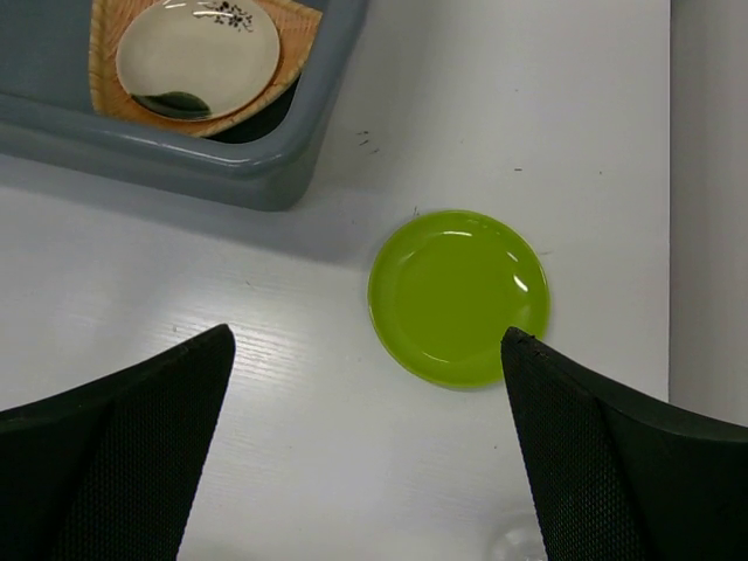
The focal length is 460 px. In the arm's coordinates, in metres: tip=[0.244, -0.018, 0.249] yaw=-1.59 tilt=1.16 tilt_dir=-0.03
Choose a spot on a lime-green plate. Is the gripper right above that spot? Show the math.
Lime-green plate: at (456, 277)
Spot straight below the gripper: (376, 382)
Offset right in the image ≈ 0.067 m
Offset up in the image ≈ 0.087 m
Image right, in the arm's axes = (cos(yaw), sin(yaw)) = (cos(-1.59), sin(-1.59)) = (-0.019, -1.000)
Image up, in the arm's axes = (-sin(yaw), cos(yaw)) = (1.000, -0.019)
Move = offset right · image right + offset up · image up = 0.067 · (-0.019, -1.000) + 0.087 · (1.000, -0.019) = (0.086, -0.069) m
Target = tip + move = (0.244, -0.018) + (0.086, -0.069) = (0.330, -0.087) m
Distance to move = √(0.086² + (-0.069)²) = 0.110 m
Lined up (within 0.02 m)? 0.110 ≥ 0.02, so no
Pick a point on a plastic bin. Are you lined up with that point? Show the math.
Plastic bin: at (258, 164)
Spot straight below the gripper: (376, 382)
Offset right in the image ≈ -0.068 m
Offset up in the image ≈ 0.117 m
Image right, in the arm's axes = (cos(yaw), sin(yaw)) = (cos(-1.59), sin(-1.59)) = (-0.019, -1.000)
Image up, in the arm's axes = (-sin(yaw), cos(yaw)) = (1.000, -0.019)
Move = offset right · image right + offset up · image up = -0.068 · (-0.019, -1.000) + 0.117 · (1.000, -0.019) = (0.118, 0.066) m
Target = tip + move = (0.244, -0.018) + (0.118, 0.066) = (0.362, 0.048) m
Distance to move = √(0.118² + 0.066²) = 0.135 m
Lined up (within 0.02 m)? 0.135 ≥ 0.02, so no
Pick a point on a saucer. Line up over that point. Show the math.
Saucer: at (195, 59)
Spot straight below the gripper: (376, 382)
Offset right in the image ≈ -0.173 m
Offset up in the image ≈ 0.296 m
Image right, in the arm's axes = (cos(yaw), sin(yaw)) = (cos(-1.59), sin(-1.59)) = (-0.019, -1.000)
Image up, in the arm's axes = (-sin(yaw), cos(yaw)) = (1.000, -0.019)
Move = offset right · image right + offset up · image up = -0.173 · (-0.019, -1.000) + 0.296 · (1.000, -0.019) = (0.299, 0.167) m
Target = tip + move = (0.244, -0.018) + (0.299, 0.167) = (0.543, 0.149) m
Distance to move = √(0.299² + 0.167²) = 0.342 m
Already lined up (within 0.02 m)? 0.342 ≥ 0.02, so no
